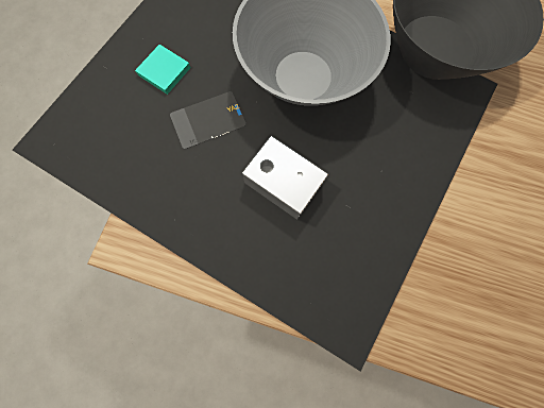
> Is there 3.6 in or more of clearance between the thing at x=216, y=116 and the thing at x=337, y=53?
No
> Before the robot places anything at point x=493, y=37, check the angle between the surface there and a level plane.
58°
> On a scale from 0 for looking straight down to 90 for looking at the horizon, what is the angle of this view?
13°
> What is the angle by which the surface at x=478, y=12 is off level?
57°
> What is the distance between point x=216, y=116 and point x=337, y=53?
7.0 in
